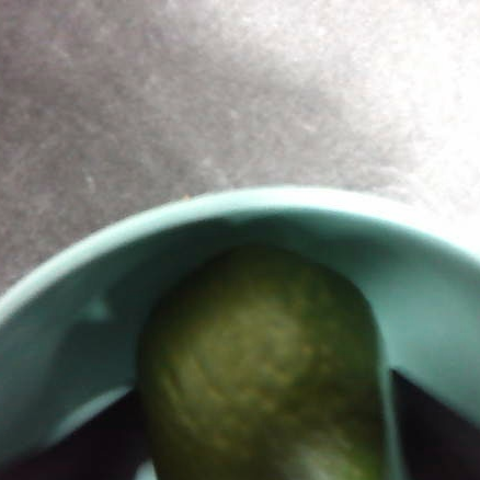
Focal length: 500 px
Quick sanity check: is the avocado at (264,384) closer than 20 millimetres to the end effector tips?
no
